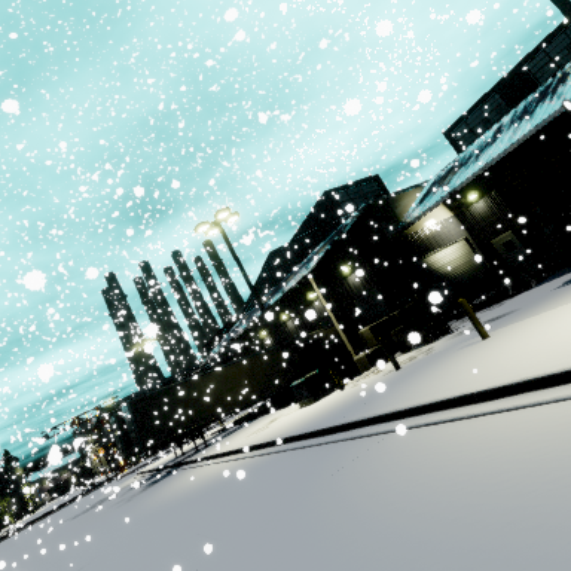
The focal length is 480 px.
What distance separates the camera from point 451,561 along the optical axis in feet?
14.3

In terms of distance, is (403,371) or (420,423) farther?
(403,371)

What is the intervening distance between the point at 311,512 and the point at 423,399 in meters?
3.37

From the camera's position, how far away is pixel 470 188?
29.5m

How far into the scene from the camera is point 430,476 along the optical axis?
21.4 feet

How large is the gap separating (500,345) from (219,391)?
20.3 metres

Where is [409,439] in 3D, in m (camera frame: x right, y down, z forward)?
(2.08, 2.61, 8.78)

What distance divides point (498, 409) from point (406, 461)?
157cm

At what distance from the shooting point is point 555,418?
6.31 metres

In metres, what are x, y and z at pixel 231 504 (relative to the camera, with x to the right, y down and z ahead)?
(-1.27, 4.81, 11.01)

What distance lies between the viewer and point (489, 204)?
29.0m

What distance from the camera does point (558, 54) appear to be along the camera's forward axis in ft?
85.6

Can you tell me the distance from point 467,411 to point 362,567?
403cm

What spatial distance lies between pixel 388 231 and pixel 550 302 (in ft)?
43.9

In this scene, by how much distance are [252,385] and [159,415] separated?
590 centimetres

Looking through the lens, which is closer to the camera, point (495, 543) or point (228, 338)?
point (495, 543)

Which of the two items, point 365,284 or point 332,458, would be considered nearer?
point 332,458

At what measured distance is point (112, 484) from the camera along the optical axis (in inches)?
2074

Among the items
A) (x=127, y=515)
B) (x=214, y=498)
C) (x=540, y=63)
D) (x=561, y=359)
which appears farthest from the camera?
(x=540, y=63)

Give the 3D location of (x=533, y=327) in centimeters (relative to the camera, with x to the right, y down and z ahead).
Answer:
(552, 89, 1154)

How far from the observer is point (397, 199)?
1162 inches

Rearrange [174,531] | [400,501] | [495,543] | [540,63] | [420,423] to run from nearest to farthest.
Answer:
1. [495,543]
2. [400,501]
3. [420,423]
4. [174,531]
5. [540,63]

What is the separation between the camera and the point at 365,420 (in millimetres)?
11235
